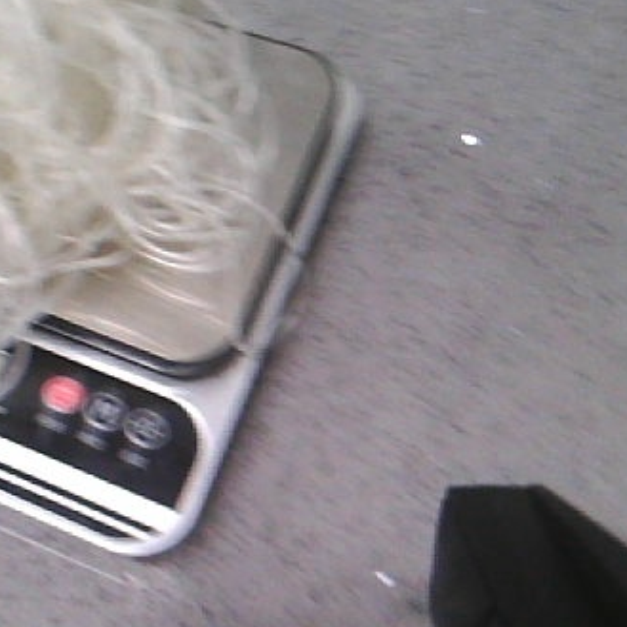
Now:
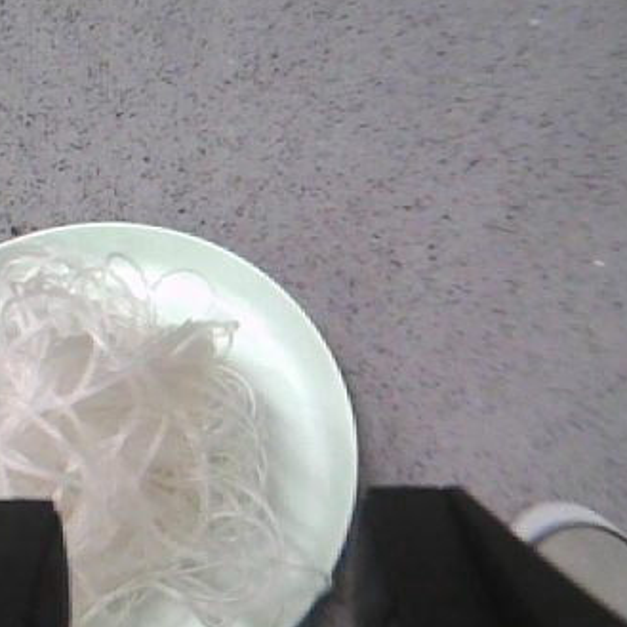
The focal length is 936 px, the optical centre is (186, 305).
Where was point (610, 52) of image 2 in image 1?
out of view
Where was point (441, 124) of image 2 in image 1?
out of view
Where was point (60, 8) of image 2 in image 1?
out of view
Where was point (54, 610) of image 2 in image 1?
on the gripper
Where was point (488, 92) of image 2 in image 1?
out of view
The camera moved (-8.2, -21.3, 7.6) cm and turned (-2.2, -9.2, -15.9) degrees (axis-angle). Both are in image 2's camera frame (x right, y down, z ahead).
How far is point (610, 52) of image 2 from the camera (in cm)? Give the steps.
Same point in image 1: out of view, so can't triangulate
Depth by eye: about 43.7 cm
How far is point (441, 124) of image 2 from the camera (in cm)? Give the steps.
Same point in image 1: out of view, so can't triangulate
Depth by eye: about 41.8 cm
